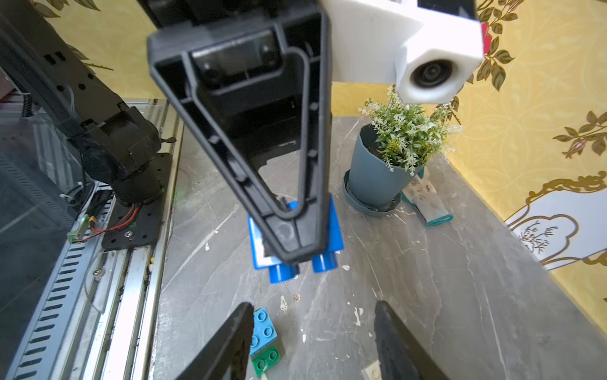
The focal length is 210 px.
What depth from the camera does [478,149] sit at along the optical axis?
0.582 metres

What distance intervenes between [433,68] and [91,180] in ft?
1.733

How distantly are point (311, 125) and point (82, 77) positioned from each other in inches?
13.21

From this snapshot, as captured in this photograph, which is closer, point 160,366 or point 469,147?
point 160,366

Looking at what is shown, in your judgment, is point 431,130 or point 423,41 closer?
point 423,41

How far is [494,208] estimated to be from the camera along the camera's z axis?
552 mm

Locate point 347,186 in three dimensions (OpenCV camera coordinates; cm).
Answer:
(8.3, -0.9, 47.6)

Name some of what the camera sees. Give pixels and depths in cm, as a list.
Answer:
- glove (428, 202): 48.8 cm

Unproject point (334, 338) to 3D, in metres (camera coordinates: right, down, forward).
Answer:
(0.034, 0.196, 0.304)

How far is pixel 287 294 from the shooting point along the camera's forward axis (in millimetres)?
329

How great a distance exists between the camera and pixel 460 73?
0.092 meters

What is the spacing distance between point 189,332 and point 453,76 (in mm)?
362

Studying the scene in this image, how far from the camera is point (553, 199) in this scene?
0.445m

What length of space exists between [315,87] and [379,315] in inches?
3.39

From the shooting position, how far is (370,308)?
13.34 inches

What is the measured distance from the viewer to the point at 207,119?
0.236ft

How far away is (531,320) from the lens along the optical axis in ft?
1.238

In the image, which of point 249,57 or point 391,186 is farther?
point 391,186
